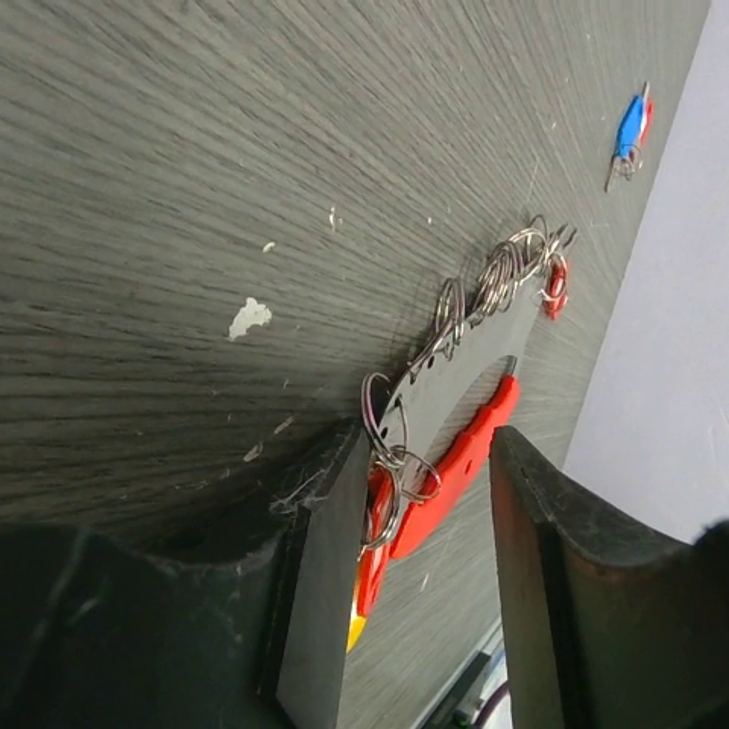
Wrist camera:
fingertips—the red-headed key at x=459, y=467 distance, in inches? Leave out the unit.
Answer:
3.1
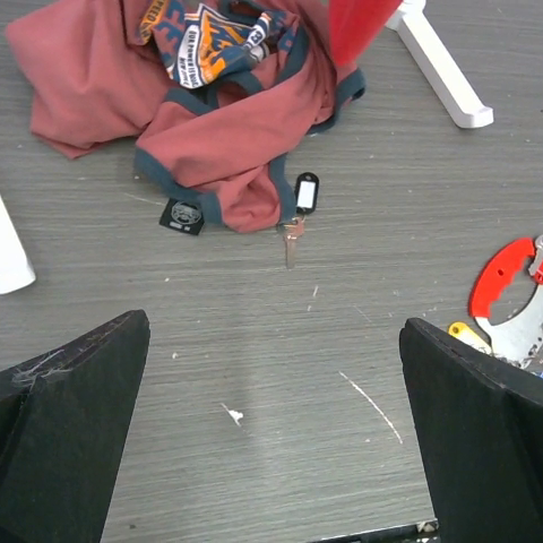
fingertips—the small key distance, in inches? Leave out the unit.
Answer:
10.7
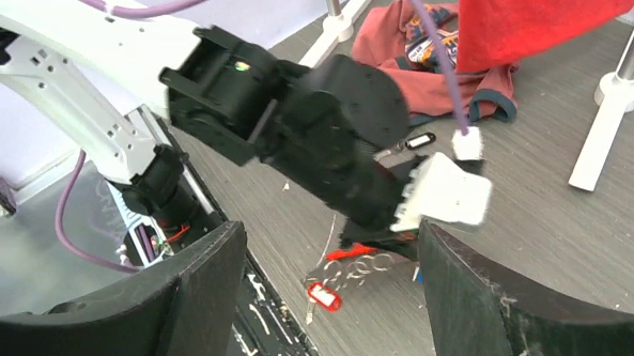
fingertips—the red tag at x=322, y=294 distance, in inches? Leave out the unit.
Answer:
15.6
